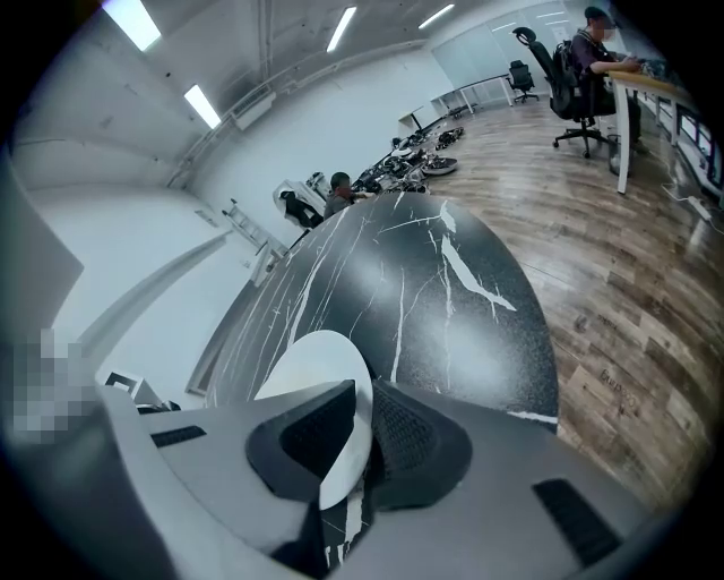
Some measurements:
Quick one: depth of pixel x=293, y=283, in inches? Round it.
approx. 13 in
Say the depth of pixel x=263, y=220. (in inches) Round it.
approx. 131 in
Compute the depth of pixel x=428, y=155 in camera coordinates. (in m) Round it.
approx. 2.07 m
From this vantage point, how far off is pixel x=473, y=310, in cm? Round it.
approx. 10 cm
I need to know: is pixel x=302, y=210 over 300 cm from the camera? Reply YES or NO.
NO
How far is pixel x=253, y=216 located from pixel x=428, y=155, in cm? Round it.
approx. 359 cm
